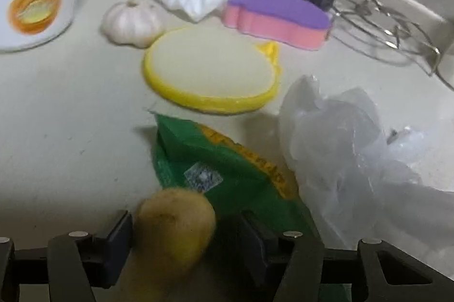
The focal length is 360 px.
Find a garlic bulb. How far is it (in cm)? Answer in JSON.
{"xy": [132, 24], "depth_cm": 29.1}
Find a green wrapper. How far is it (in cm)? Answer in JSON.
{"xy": [221, 170], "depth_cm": 18.8}
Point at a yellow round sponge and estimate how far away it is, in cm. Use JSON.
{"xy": [211, 69], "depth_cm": 27.6}
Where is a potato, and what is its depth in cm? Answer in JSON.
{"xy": [174, 237], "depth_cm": 13.7}
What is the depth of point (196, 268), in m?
0.172
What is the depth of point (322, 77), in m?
0.320
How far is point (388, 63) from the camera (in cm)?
37.3
